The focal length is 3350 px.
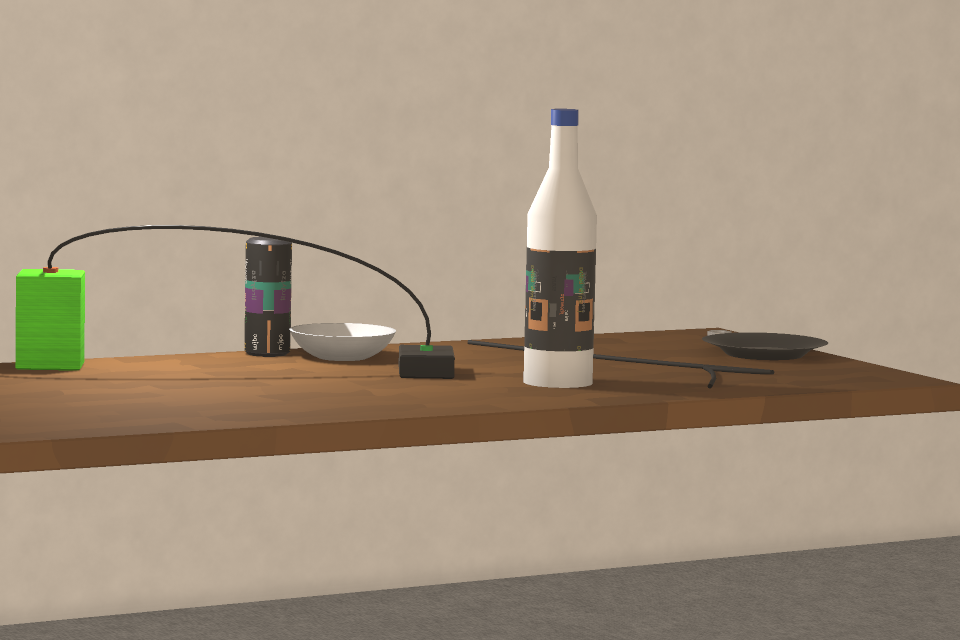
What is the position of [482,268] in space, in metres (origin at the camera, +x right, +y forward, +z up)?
(0.005, 6.491, 0.100)

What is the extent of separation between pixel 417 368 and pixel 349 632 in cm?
245.5

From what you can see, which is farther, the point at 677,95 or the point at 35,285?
the point at 677,95

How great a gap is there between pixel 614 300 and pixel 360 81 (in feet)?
2.381

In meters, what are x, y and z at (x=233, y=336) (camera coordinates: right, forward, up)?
(-0.460, 6.244, -0.031)

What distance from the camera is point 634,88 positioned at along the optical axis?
661.2cm

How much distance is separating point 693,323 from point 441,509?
0.665 metres

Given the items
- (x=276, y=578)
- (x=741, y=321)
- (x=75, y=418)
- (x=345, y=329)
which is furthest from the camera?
(x=741, y=321)

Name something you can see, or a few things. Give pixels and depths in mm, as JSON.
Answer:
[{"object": "can", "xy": [268, 297], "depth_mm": 3826}]

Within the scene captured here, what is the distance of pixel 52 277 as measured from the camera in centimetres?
368.2

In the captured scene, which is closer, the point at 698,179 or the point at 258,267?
the point at 258,267

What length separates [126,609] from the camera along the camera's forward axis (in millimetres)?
6203

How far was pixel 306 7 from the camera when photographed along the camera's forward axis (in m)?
6.235

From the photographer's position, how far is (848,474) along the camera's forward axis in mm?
6988

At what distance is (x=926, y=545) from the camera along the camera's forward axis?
7035mm

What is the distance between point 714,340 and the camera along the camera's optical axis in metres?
3.967

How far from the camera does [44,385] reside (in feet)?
11.757

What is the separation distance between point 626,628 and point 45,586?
1069mm
